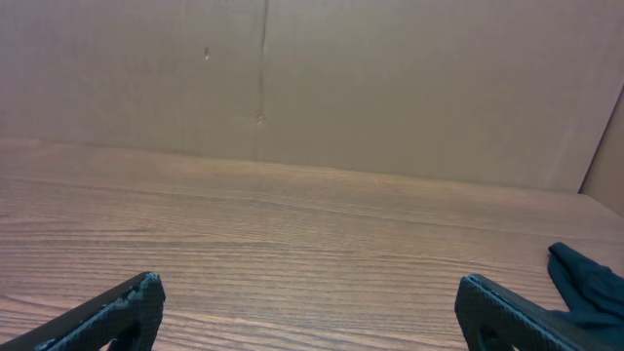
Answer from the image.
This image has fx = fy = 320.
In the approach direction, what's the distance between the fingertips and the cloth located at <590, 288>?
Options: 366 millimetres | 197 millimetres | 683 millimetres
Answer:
197 millimetres
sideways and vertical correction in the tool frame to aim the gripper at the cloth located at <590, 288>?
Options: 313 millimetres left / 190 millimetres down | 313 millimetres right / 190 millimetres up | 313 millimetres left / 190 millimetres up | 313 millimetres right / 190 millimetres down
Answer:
313 millimetres right / 190 millimetres down
